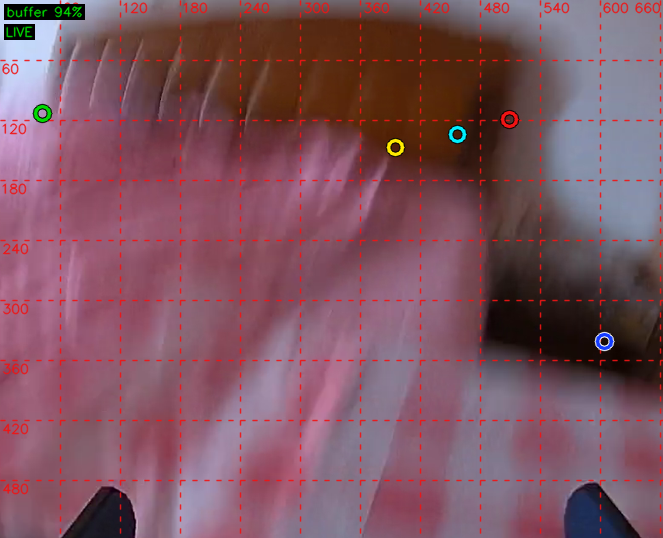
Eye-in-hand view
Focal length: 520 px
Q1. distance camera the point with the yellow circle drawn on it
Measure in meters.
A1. 1.63

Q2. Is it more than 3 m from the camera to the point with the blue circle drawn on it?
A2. No.

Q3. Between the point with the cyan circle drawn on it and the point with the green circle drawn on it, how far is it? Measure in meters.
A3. 1.31

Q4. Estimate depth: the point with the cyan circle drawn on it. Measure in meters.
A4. 1.58

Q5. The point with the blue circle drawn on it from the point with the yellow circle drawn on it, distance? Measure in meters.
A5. 0.89

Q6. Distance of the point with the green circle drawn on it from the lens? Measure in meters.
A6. 1.43

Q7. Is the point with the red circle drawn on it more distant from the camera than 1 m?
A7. Yes.

